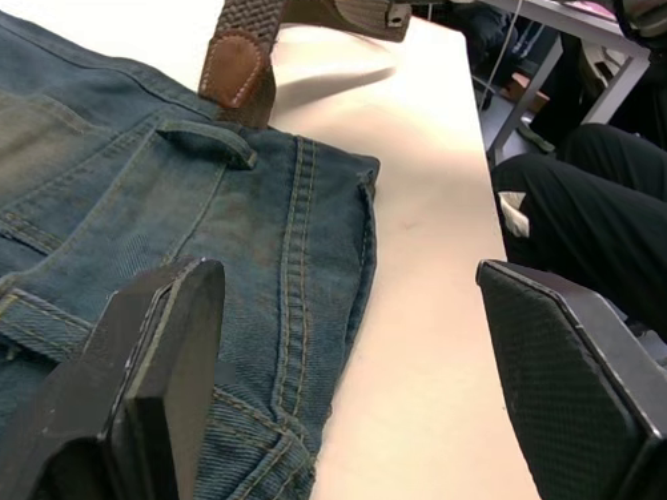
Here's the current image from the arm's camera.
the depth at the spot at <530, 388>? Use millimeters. Approx. 79 mm.
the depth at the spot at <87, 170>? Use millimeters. Approx. 252 mm.
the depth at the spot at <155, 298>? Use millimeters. Approx. 72 mm.
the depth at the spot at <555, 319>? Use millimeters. Approx. 71 mm.
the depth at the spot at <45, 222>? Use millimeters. Approx. 216 mm.
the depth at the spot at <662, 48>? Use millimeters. Approx. 327 mm.
